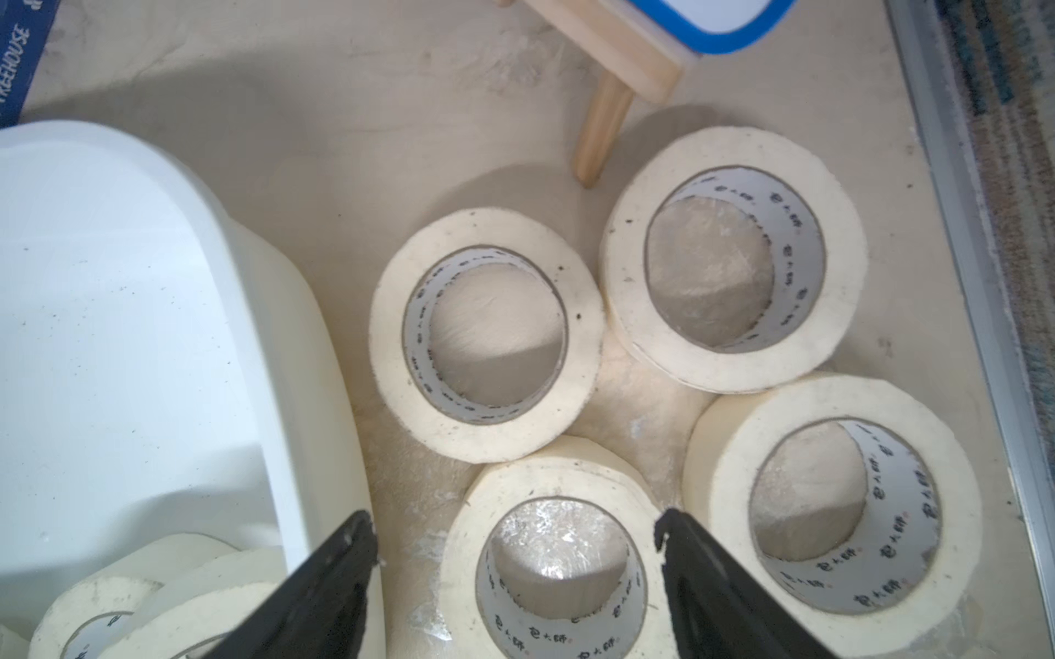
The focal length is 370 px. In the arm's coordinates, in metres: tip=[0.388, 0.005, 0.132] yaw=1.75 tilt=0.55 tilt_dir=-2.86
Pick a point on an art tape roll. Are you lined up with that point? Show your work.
Art tape roll: at (749, 168)
Where the gripper would land: (535, 457)
Offset right in the image ≈ 0.099 m
Offset up in the image ≈ 0.126 m
Image right, in the arm's axes = (cos(yaw), sin(yaw)) = (cos(1.75), sin(1.75)) = (-0.178, 0.984)
Image up, in the arm's axes = (-sin(yaw), cos(yaw)) = (-0.984, -0.178)
Move = offset right * image right + offset up * image up = 0.099 * (-0.178, 0.984) + 0.126 * (-0.984, -0.178) = (-0.142, 0.075) m
Goal = tip + move = (0.388, 0.005) + (-0.142, 0.075) = (0.246, 0.080) m
Length of the move = sqrt((-0.142)^2 + 0.075^2) = 0.161 m
Lined up (within 0.02 m)? 0.161 >= 0.02, so no
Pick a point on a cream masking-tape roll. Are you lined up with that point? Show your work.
Cream masking-tape roll: at (573, 470)
Where the gripper would land: (535, 457)
Offset right in the image ≈ 0.018 m
Offset up in the image ≈ -0.005 m
Image right, in the arm's axes = (cos(yaw), sin(yaw)) = (cos(1.75), sin(1.75)) = (-0.178, 0.984)
Image up, in the arm's axes = (-sin(yaw), cos(yaw)) = (-0.984, -0.178)
Move = offset right * image right + offset up * image up = 0.018 * (-0.178, 0.984) + (-0.005) * (-0.984, -0.178) = (0.002, 0.019) m
Goal = tip + move = (0.388, 0.005) + (0.002, 0.019) = (0.390, 0.024) m
Length of the move = sqrt(0.002^2 + 0.019^2) = 0.019 m
Lined up (within 0.02 m)? 0.019 < 0.02, so yes
